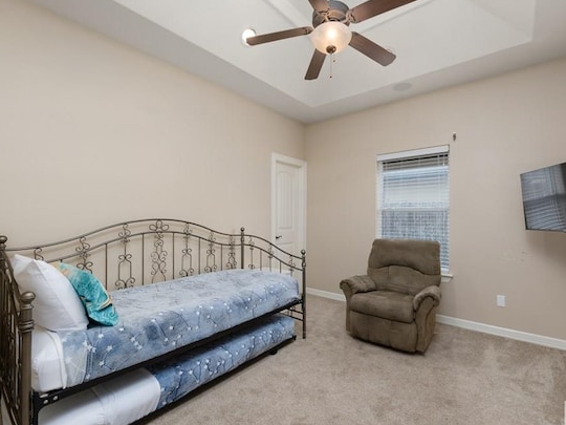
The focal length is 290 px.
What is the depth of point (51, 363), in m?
1.370
